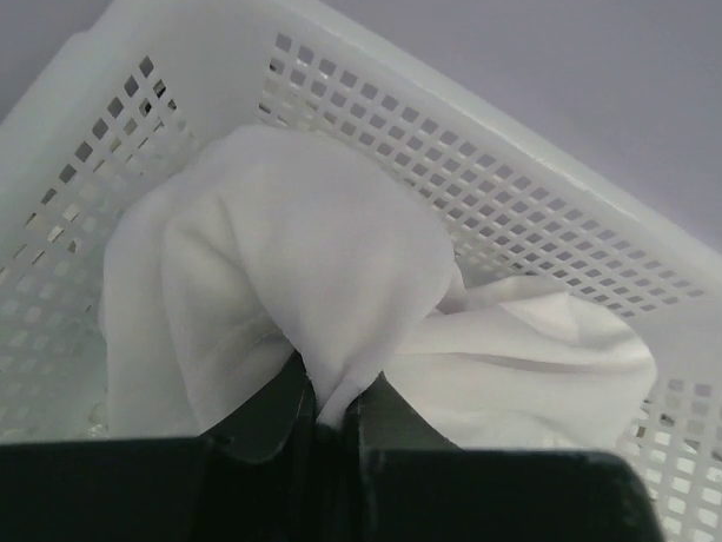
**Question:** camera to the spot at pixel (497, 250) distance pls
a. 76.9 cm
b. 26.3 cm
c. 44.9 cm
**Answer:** b

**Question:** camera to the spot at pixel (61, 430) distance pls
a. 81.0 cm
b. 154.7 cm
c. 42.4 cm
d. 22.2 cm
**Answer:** d

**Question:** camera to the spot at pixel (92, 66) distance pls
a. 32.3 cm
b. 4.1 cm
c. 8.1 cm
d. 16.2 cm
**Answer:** d

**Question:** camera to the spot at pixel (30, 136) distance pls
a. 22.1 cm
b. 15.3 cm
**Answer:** b

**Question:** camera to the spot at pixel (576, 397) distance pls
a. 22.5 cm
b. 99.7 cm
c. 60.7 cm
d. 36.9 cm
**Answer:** a

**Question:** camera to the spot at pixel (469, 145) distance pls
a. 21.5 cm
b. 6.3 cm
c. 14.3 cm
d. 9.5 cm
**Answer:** a

